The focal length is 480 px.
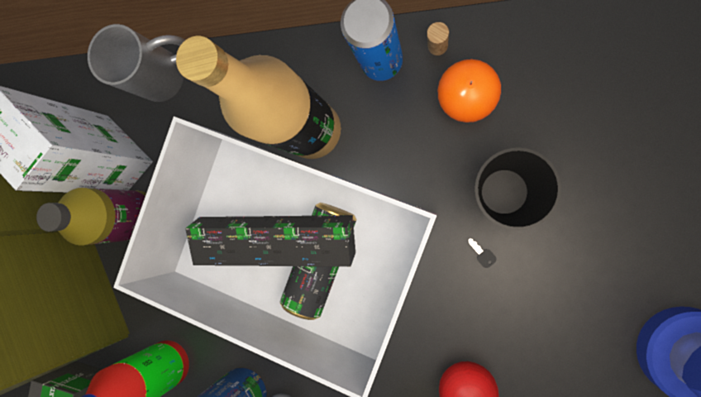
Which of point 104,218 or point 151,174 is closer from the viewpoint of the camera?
point 104,218

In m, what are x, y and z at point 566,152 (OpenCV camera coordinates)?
(0.253, -0.054, 0.564)

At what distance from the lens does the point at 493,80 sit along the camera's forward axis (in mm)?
525

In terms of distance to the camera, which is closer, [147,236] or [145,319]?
[147,236]

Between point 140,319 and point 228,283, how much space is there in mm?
140

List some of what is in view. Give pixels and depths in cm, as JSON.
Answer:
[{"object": "key", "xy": [484, 255], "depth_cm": 57.5}, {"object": "bottle", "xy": [263, 98], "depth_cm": 39.5}, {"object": "box", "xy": [273, 241], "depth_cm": 53.9}, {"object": "mug", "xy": [122, 58], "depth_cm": 62.7}]

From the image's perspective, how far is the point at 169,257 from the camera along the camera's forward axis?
61.7cm

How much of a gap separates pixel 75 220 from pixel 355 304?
0.335 m

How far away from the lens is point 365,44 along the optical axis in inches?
18.64

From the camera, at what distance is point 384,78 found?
589 millimetres

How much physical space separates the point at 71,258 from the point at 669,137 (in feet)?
2.423

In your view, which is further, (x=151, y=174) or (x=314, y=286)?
(x=151, y=174)

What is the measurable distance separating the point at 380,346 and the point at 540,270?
8.36 inches

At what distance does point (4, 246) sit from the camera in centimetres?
53.6

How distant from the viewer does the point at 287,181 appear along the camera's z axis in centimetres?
62.1

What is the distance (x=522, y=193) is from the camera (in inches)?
22.36

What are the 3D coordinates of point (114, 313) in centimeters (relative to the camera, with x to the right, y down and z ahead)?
(-31.8, 15.5, 64.9)

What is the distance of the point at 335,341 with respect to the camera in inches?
23.85
